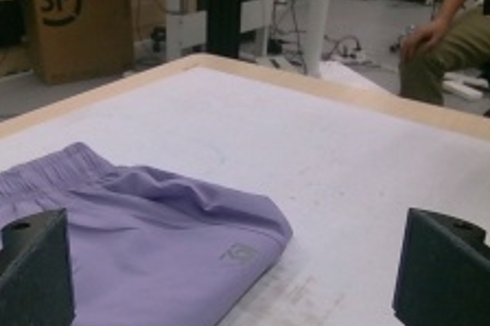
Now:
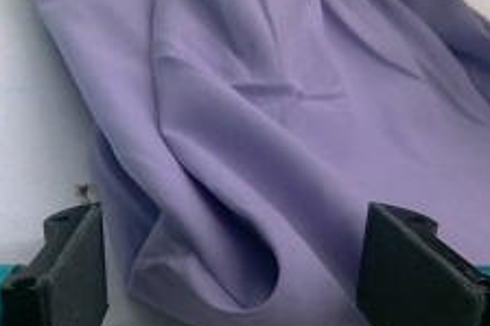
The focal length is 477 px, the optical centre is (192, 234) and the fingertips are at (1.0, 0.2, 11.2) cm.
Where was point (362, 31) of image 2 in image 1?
[89, 223]
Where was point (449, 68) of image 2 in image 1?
[154, 209]
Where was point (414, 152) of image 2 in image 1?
[139, 271]
